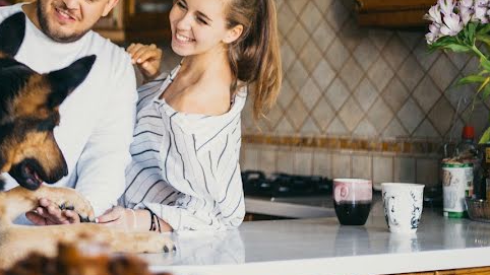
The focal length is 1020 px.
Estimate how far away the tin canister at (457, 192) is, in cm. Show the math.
Edge pixels: (456, 159), (456, 217)
Actual size ≈ 16.7 cm
Size in the image = 217 − 159 = 58 px
Depth = focal length × actual size / size in the image = 1020 × 16.7 / 58 = 293.7 cm
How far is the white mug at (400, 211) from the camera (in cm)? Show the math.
Edge pixels: (402, 182), (402, 234)
Actual size ≈ 12.5 cm
Size in the image = 234 − 182 = 52 px
Depth = focal length × actual size / size in the image = 1020 × 12.5 / 52 = 245.2 cm
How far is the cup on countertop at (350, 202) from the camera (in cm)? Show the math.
Edge pixels: (352, 178), (352, 226)
Actual size ≈ 12.3 cm
Size in the image = 226 − 178 = 48 px
Depth = focal length × actual size / size in the image = 1020 × 12.3 / 48 = 261.4 cm
